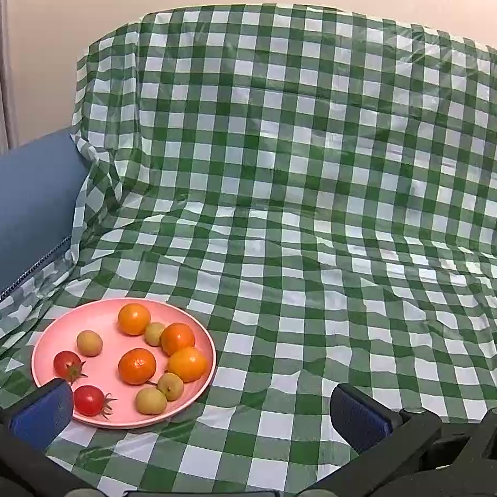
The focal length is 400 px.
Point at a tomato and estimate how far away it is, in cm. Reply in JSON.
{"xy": [90, 401], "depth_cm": 35.5}
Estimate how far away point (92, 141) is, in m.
0.68
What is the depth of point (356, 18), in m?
0.59
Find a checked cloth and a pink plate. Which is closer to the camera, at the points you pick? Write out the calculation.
Checked cloth: at (393, 210), depth ≈ 69.3 cm
Pink plate: at (99, 315), depth ≈ 47.7 cm
Compare the depths: 47.7 < 69.3
Closer: pink plate
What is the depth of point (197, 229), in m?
0.68
